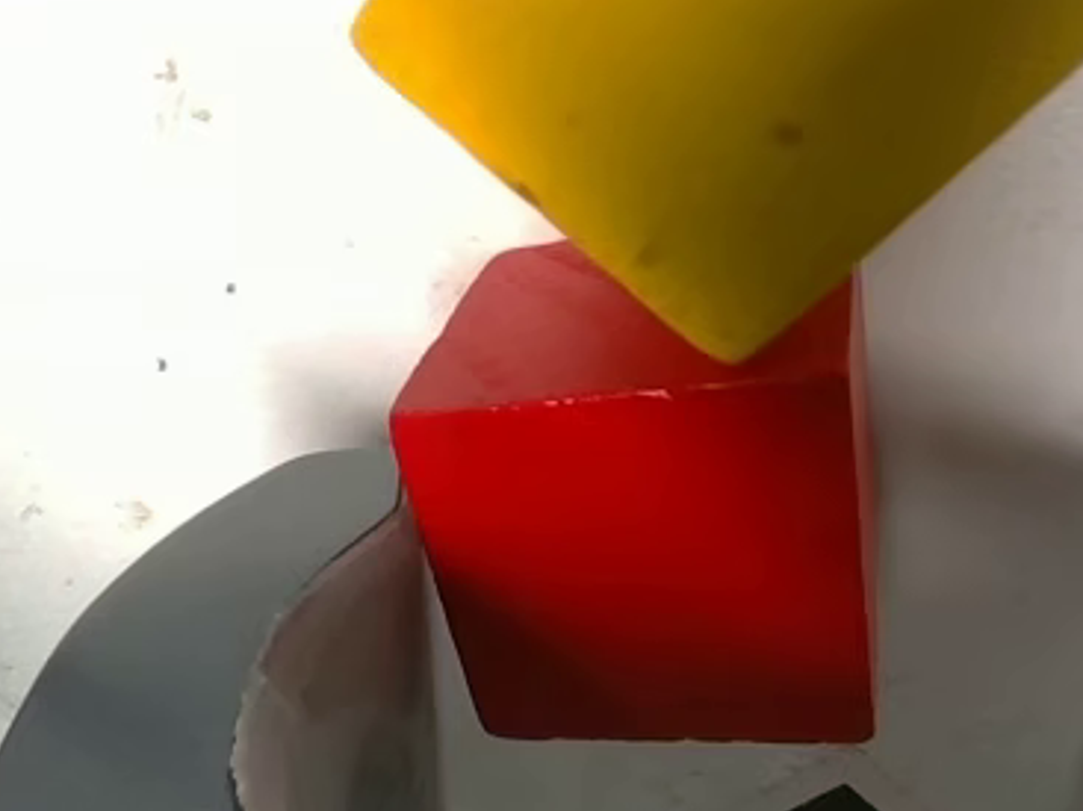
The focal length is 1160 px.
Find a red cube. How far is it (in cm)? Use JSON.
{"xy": [647, 526], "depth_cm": 10.4}
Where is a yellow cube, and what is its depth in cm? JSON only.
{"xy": [765, 54], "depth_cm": 8.0}
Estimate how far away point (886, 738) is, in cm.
16.0
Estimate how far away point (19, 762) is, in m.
0.083
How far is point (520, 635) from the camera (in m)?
0.116
